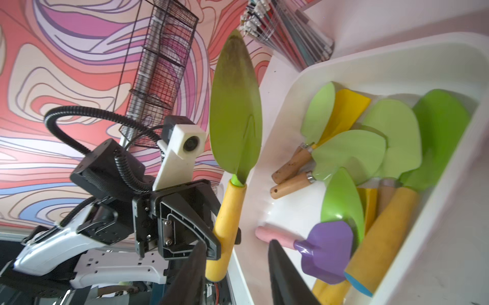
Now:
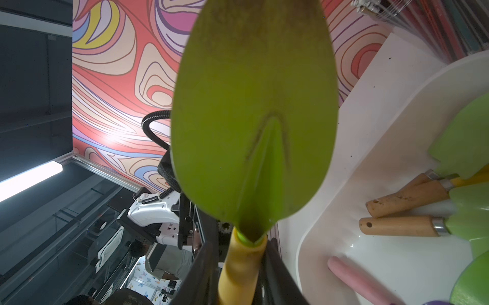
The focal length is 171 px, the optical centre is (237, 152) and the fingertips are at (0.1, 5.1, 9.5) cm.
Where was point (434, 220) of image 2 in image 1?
[307, 174]
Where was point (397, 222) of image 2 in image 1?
[290, 182]
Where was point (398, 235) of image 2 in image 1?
[292, 192]
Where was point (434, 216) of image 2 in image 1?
[307, 171]
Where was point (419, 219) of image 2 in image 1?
[300, 176]
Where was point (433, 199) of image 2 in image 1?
[305, 160]
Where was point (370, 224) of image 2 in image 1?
[276, 189]
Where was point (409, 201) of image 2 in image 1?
[294, 166]
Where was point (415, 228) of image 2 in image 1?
[299, 182]
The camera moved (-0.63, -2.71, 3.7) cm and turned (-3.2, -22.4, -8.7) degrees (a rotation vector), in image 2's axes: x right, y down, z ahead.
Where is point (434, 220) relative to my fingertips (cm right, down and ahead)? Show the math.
Match in image 1: (307, 174)
Lens distortion: small
Without the rotation = (307, 174) rotated by (3.2, 22.4, 8.7) degrees = (399, 189)
Parallax in x = 399 - 434 = -35 px
Pixels from centre = 399 - 237 = 162 px
Depth = (focal length * move right - pixels from centre * move ahead) / parallax = (171 * (-0.63) - 162 * 3.7) / (-35) = (-107.73 - 599.4) / (-35) = -707.13 / (-35) = 20.2 cm
Right of the camera ≈ 23.3 cm
Down from the camera ≈ 7.6 cm
Offset = (right, down, depth) - fingertips = (23.3, 7.6, 20.2) - (0.1, 5.1, 9.5) = (23.2, 2.5, 10.7) cm
Between the fingers? no
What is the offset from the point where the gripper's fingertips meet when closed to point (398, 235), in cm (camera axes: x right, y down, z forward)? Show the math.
Match in image 1: (292, 192)
Lens distortion: small
Without the rotation = (292, 192) rotated by (3.2, 22.4, 8.7) degrees = (371, 205)
Parallax in y = 205 - 235 = -30 px
Pixels from centre = 205 - 152 = 53 px
Depth = (focal length * move down - pixels from centre * move ahead) / parallax = (171 * (-2.71) - 53 * 3.7) / (-30) = (-463.41 - 196.1) / (-30) = -659.51 / (-30) = 22.0 cm
Right of the camera ≈ 20.8 cm
Down from the camera ≈ 10.0 cm
Offset = (right, down, depth) - fingertips = (20.8, 10.0, 22.0) - (0.1, 5.1, 9.5) = (20.7, 4.9, 12.5) cm
Between the fingers? no
